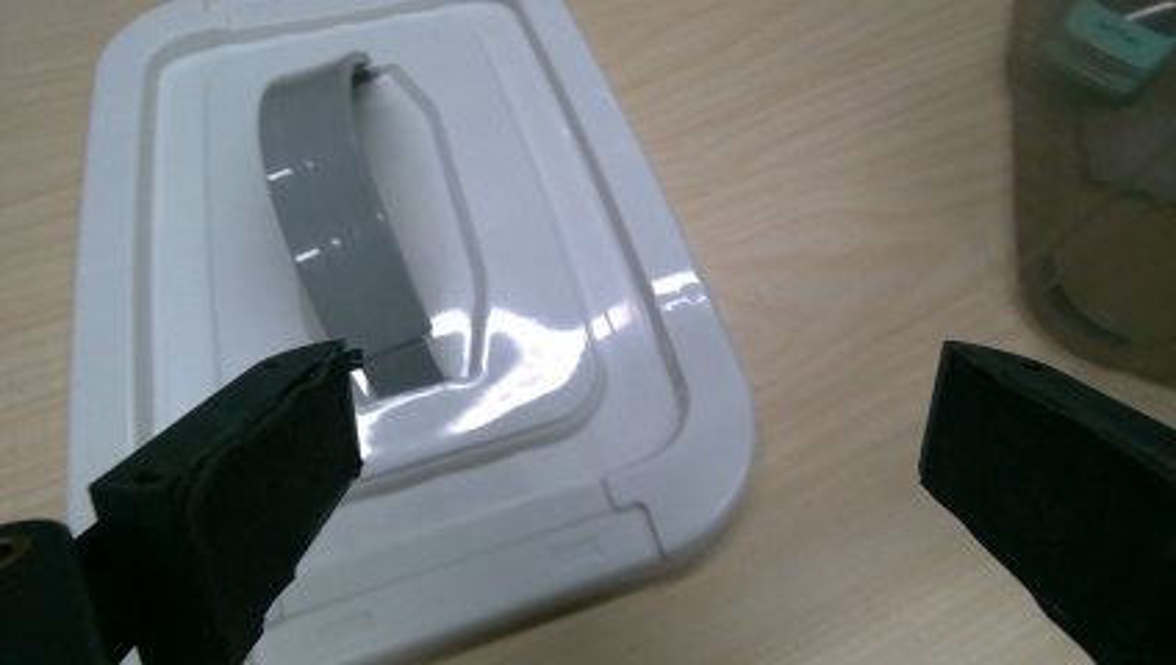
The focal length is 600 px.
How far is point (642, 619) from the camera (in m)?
0.143
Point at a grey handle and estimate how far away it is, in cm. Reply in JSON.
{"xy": [331, 236], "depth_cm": 14.2}
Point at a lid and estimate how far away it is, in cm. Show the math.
Position in the image: (581, 417)
Edges: (73, 332), (725, 332)
Apparent span = 725 - 73 = 652 px
True span ≈ 17.8 cm
Depth = focal length * true span / apparent span = 600 * 17.8 / 652 = 16.4 cm
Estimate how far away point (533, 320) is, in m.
0.170
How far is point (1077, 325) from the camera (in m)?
0.184
